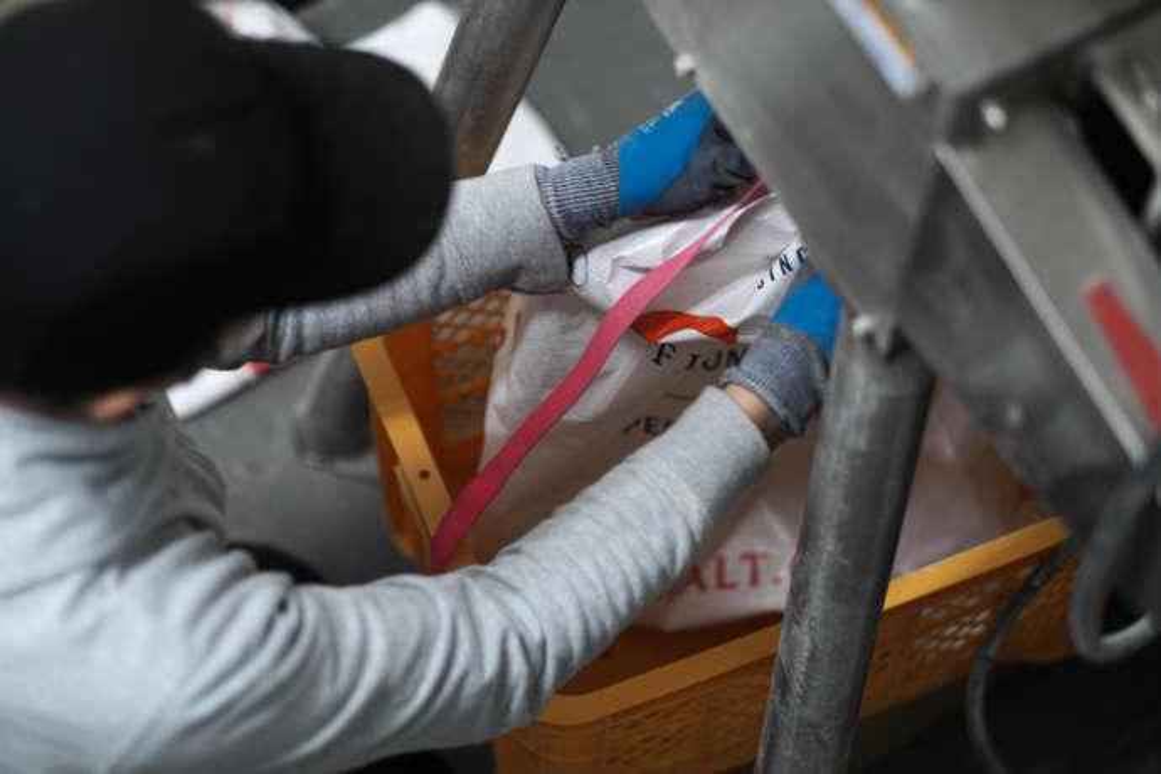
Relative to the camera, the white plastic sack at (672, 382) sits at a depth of 167 centimetres.
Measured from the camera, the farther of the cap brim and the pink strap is the pink strap.
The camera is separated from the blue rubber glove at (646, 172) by 156 centimetres.
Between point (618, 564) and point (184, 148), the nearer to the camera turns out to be point (184, 148).
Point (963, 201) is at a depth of 111 centimetres.
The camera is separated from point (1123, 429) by 110 centimetres.
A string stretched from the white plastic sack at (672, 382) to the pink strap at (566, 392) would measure 14 centimetres.
